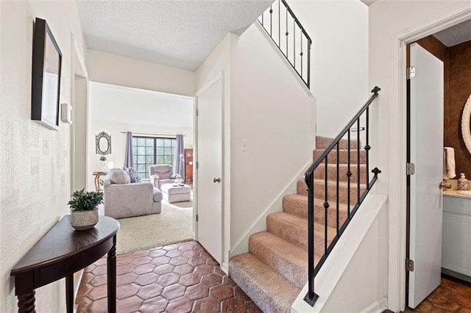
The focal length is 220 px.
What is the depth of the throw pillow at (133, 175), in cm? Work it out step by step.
Opposite edges: (131, 167), (136, 182)
Actual size ≈ 38.3 cm
Size in pixels = √((136 − 131)² + (182 − 167)²) = 16 px
Depth = focal length × actual size / size in pixels = 220 × 38.3 / 16 = 526.6 cm
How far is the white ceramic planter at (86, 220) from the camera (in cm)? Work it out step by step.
Opposite edges: (70, 219), (98, 219)
Actual size ≈ 14.5 cm
Size in pixels = 98 − 70 = 28 px
Depth = focal length × actual size / size in pixels = 220 × 14.5 / 28 = 113.9 cm
